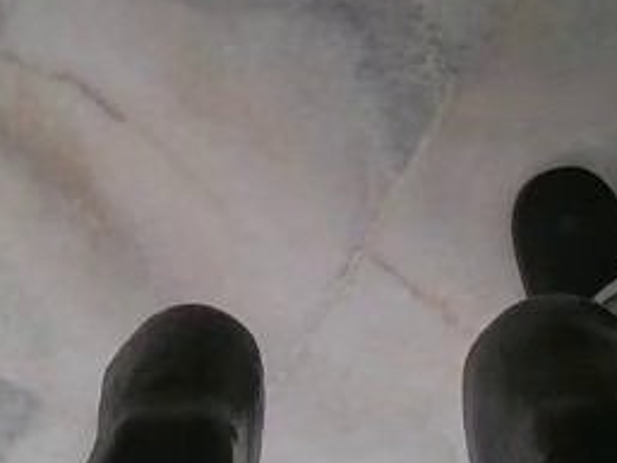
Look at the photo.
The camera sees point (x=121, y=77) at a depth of 62.8 centimeters.
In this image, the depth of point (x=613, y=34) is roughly 59.5 centimeters.
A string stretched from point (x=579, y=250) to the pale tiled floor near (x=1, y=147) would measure 36.8 centimeters.
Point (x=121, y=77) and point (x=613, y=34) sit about 30.2 centimeters from each other.
